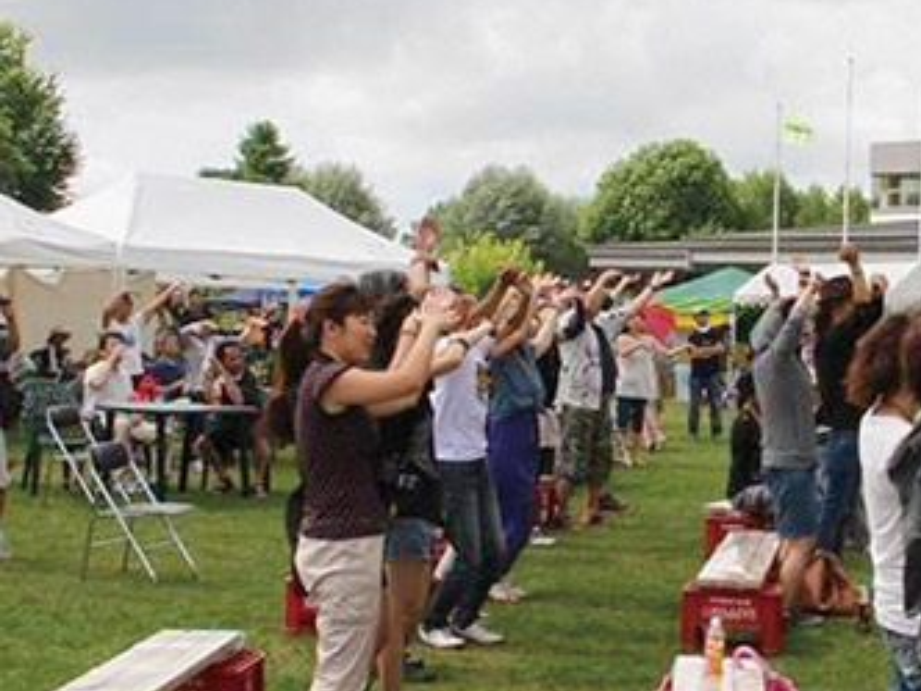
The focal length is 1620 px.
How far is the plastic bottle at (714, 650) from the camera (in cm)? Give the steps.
Opposite edges: (715, 615), (715, 677)
Actual size: about 24.9 cm
Size in the image = 677 - 615 = 62 px
Distance = focal length * actual size / size in the image = 1620 * 24.9 / 62 = 650.6 cm
